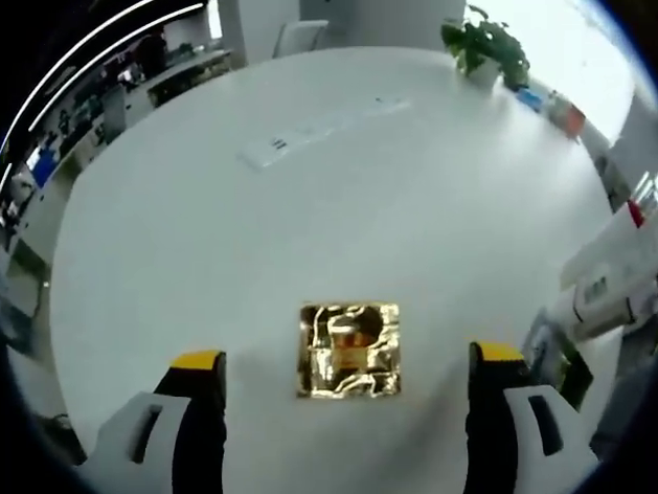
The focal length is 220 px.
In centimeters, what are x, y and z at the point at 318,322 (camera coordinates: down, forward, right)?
(4.9, 13.8, -0.7)

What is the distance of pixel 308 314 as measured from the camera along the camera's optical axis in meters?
0.14

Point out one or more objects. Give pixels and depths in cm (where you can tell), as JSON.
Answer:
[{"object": "dark sachet", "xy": [554, 357]}, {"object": "white tube", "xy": [612, 252]}, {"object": "potted plant", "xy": [481, 43]}, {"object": "flat white strip", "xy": [310, 137], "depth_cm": 24.6}, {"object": "shiny gold foil packet", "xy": [348, 350], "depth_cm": 12.8}, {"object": "round white table", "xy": [204, 237], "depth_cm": 17.6}]

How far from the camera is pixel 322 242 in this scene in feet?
0.56

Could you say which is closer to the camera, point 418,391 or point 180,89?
point 418,391

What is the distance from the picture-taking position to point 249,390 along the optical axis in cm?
11.5

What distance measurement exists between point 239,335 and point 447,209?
7.96 inches

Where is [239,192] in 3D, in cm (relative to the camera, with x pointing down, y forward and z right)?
(-5.4, 20.1, -8.8)

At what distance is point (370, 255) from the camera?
163 millimetres

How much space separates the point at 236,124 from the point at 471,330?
38.0cm

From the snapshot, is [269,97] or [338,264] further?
[269,97]

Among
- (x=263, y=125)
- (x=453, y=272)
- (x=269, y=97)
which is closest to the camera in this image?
(x=453, y=272)

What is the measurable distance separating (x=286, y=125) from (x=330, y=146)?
8.4 centimetres

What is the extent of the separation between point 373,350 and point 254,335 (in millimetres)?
78

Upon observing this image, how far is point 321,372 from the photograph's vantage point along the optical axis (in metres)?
0.12

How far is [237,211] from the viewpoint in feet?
0.62

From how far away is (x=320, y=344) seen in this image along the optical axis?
130 mm

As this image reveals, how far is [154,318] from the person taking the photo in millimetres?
136
